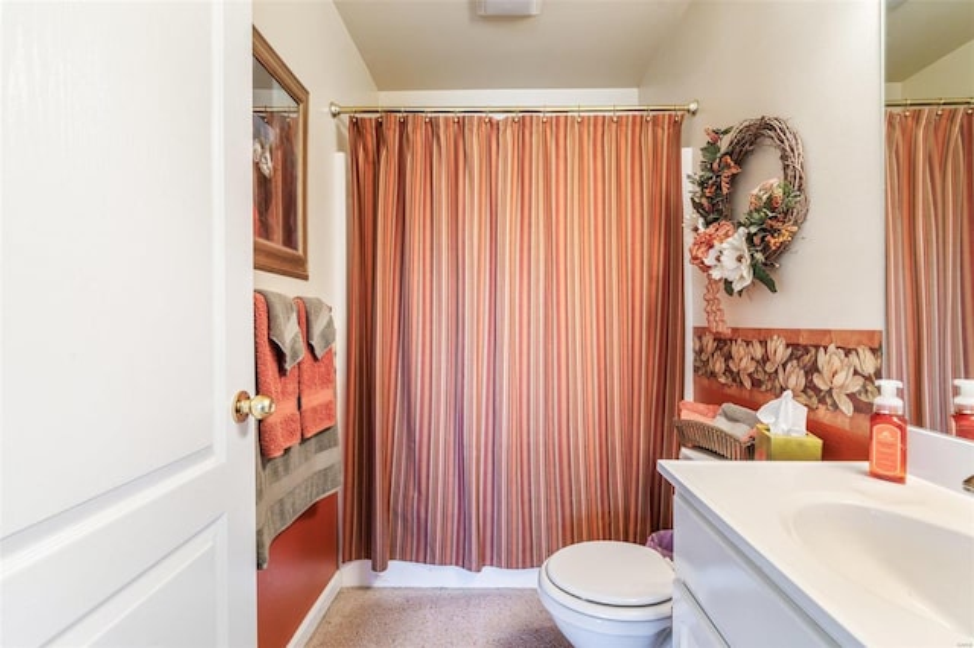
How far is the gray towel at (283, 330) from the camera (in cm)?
115.2
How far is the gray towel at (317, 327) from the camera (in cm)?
138.4
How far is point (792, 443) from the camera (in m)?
1.016
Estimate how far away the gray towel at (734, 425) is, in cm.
123.3
